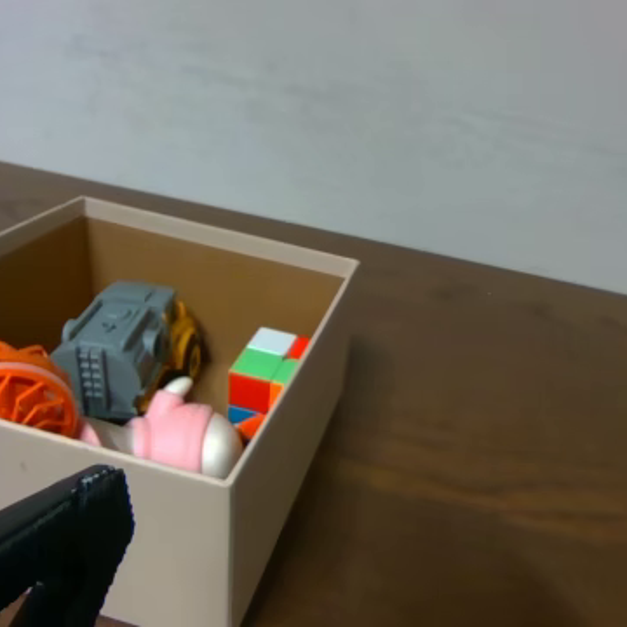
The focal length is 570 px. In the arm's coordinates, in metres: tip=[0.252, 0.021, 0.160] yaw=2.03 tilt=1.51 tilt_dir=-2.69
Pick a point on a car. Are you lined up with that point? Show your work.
Car: at (119, 340)
Where the gripper would land if lowered vertically: below the picture
Gap right in the picture: about -0.129 m
Gap up in the picture: about 0.174 m
Picture right, in the arm's axes = (cos(yaw), sin(yaw)) = (cos(2.03), sin(2.03)) = (-0.443, 0.896)
Picture up, in the arm's axes = (-sin(yaw), cos(yaw)) = (-0.896, -0.443)
Move = gap right * picture right + gap up * picture up = -0.129 * (-0.443, 0.896) + 0.174 * (-0.896, -0.443) = (-0.099, -0.193) m
New position = tip + move = (0.252, 0.021) + (-0.099, -0.193) = (0.153, -0.172) m
Distance to move = sqrt((-0.099)^2 + (-0.193)^2) = 0.217 m
Lined up (within 0.02 m)? 0.217 >= 0.02, so no
